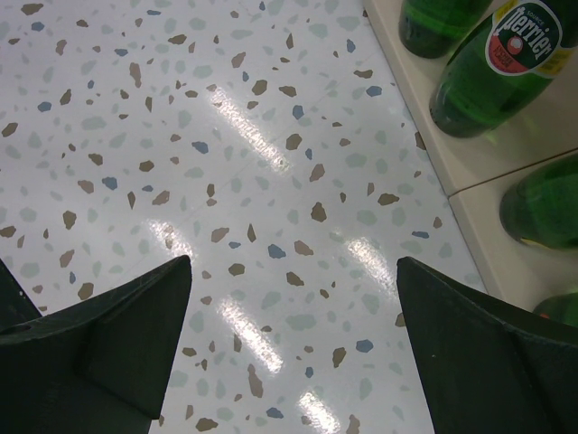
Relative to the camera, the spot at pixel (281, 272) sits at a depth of 0.346 meters.
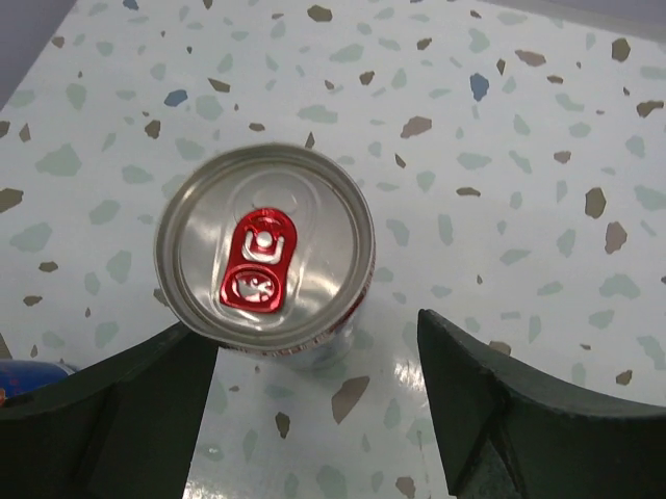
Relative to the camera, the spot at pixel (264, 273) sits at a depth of 0.092 meters.
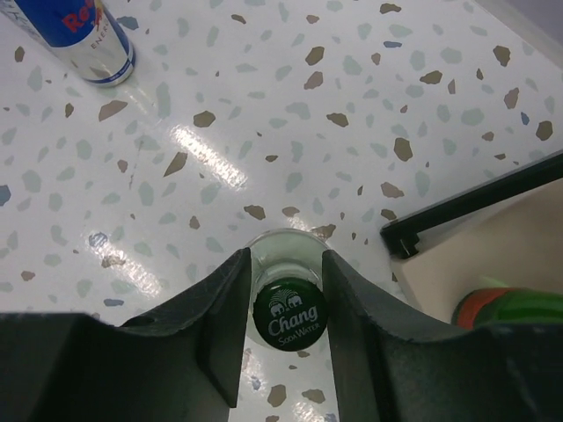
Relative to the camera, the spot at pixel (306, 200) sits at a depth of 0.296 meters.
